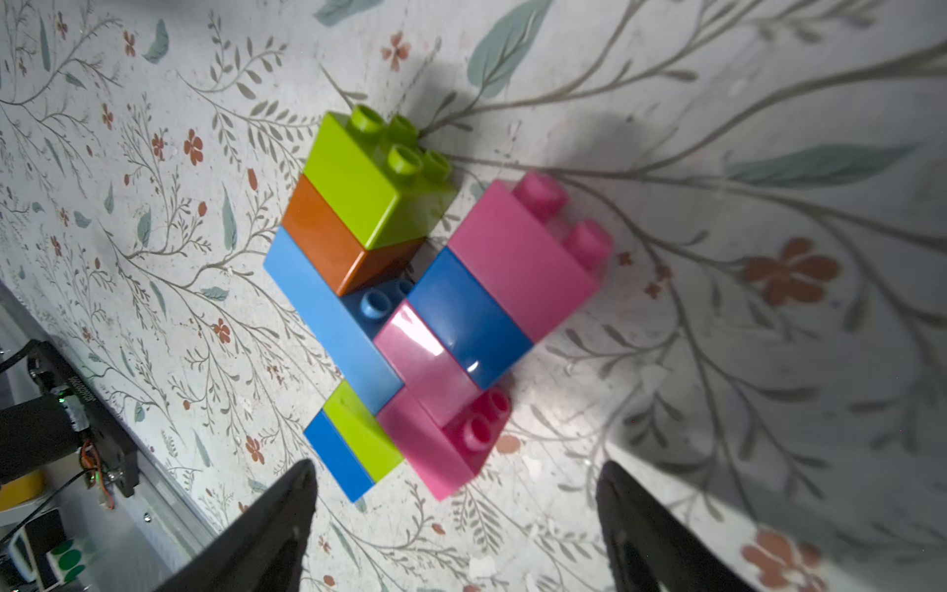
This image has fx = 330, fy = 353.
To line the gripper up with the pink end brick at <534, 262>, it should move 0.6 inches to the right and 2.4 inches up.
Counting only the direction the gripper points, the lime green brick at <363, 434> is ahead of the jaw tips by 0.7 inches.
For the fingertips to be even with the pink end brick at <534, 262>, the arm must advance 0.2 inches.
Laterally, the lime green brick at <363, 434> lies away from the gripper tips by 1.3 inches to the left.
